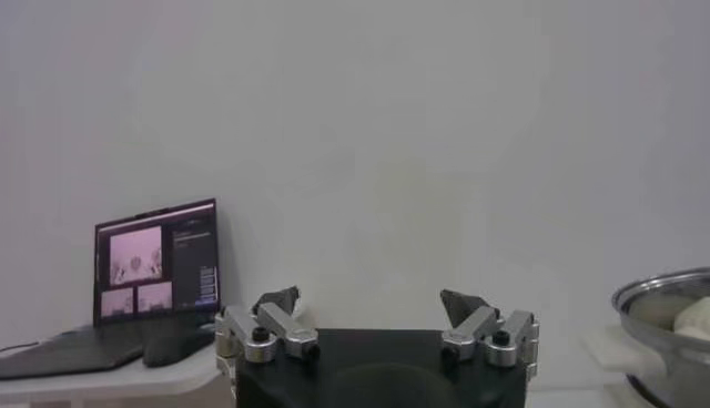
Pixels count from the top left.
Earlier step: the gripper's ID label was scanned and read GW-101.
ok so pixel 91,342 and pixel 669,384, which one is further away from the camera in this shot Pixel 91,342
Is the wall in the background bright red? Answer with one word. No
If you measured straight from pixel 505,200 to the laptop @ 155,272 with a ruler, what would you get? 770 mm
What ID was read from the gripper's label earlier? GW-101
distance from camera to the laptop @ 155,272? 832 mm
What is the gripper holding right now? Nothing
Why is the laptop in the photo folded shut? The laptop isn't shut; it is open with its screen lit.
